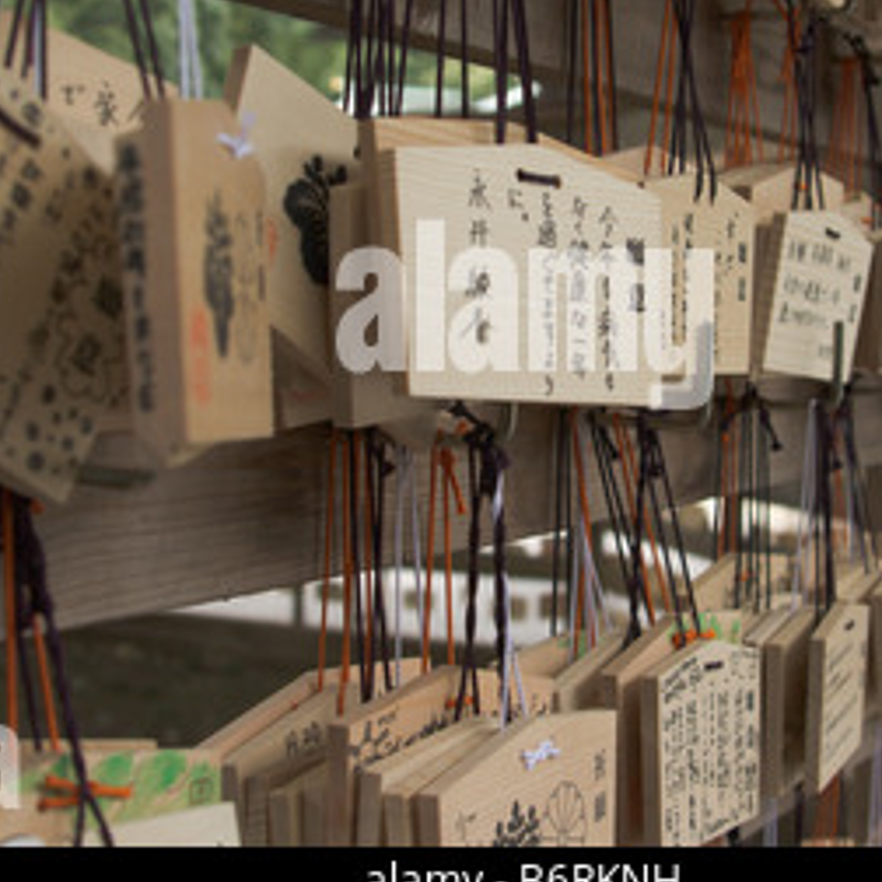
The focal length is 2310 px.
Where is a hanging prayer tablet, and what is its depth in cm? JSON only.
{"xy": [194, 281], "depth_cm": 62.9}
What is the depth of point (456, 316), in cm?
72.7
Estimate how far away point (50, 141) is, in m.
0.656
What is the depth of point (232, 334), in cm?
64.7
